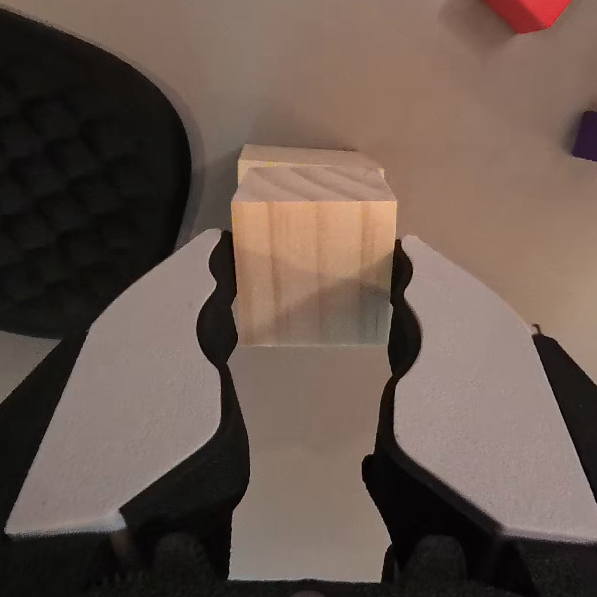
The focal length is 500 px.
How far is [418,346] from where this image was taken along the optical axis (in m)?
0.090

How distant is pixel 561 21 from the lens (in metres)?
0.201

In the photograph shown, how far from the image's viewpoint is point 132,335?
0.302ft

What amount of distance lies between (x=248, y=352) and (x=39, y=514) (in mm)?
190

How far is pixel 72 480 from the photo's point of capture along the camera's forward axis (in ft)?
0.225

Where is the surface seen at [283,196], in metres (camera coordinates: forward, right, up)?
(0.116, -0.003, 0.024)

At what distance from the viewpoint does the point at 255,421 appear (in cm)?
27.1

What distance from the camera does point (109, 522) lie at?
64 millimetres

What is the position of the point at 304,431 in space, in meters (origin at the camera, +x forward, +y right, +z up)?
(0.275, 0.004, -0.072)

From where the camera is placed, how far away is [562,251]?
242 mm

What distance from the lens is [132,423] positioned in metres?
0.076

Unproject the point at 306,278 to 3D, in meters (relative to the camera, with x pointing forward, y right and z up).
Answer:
(0.121, 0.002, 0.005)

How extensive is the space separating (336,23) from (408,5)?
0.030 m

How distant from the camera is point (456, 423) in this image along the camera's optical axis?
0.075 metres
